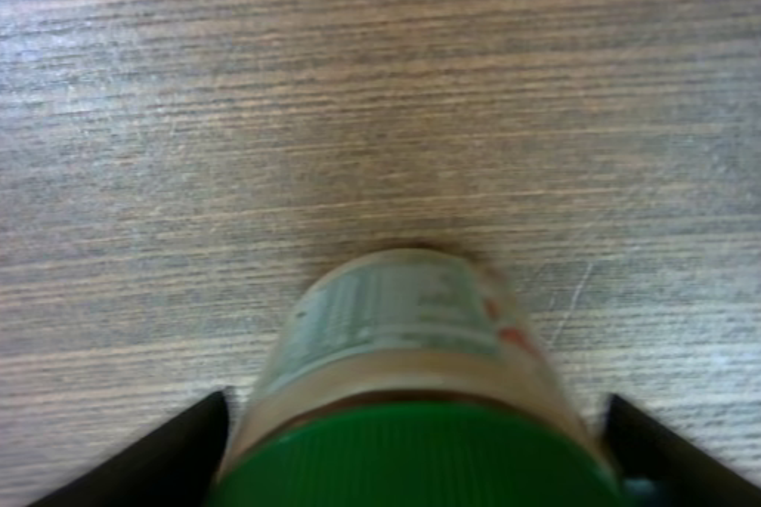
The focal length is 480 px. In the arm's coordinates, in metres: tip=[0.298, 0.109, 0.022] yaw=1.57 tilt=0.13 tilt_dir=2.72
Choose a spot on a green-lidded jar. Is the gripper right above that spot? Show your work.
Green-lidded jar: pixel (413, 411)
Going straight down, the gripper lands at: (409, 330)
Gap right in the image ≈ -0.001 m
Gap up in the image ≈ 0.022 m (as if seen from straight overhead; perspective puts the point's pixel below the landing spot)
Image right, in the arm's axes = (cos(yaw), sin(yaw)) = (cos(1.57), sin(1.57)) = (0.001, 1.000)
Image up, in the arm's axes = (-sin(yaw), cos(yaw)) = (-1.000, 0.001)
Move = gap right × image right + gap up × image up = -0.001 × (0.001, 1.000) + 0.022 × (-1.000, 0.001) = (-0.022, -0.001) m
New position = tip + move = (0.298, 0.109) + (-0.022, -0.001) = (0.276, 0.108) m
Distance to move = √((-0.022)² + (-0.001)²) = 0.022 m
Lined up (within 0.02 m)? 0.022 ≥ 0.02, so no
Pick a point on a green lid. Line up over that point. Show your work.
Green lid: pixel (442, 454)
Going straight down, the gripper lands at: (409, 330)
Gap right in the image ≈ 0.002 m
Gap up in the image ≈ 0.019 m (as if seen from straight overhead; perspective puts the point's pixel below the landing spot)
Image right, in the arm's axes = (cos(yaw), sin(yaw)) = (cos(1.57), sin(1.57)) = (0.001, 1.000)
Image up, in the arm's axes = (-sin(yaw), cos(yaw)) = (-1.000, 0.001)
Move = gap right × image right + gap up × image up = 0.002 × (0.001, 1.000) + 0.019 × (-1.000, 0.001) = (-0.019, 0.002) m
New position = tip + move = (0.298, 0.109) + (-0.019, 0.002) = (0.279, 0.111) m
Distance to move = √((-0.019)² + 0.002²) = 0.019 m
Lined up to begin with (within 0.02 m)? 0.019 < 0.02, so yes
